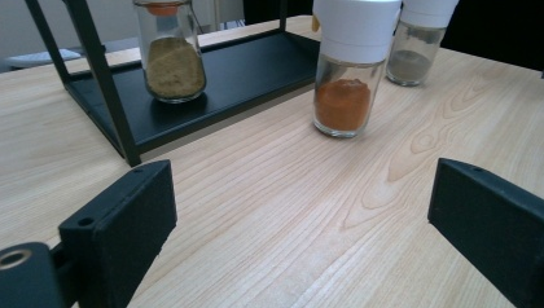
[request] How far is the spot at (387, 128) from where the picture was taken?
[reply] 0.347 m
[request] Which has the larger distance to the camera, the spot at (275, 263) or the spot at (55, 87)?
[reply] The spot at (55, 87)
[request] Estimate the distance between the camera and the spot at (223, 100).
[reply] 0.366 m
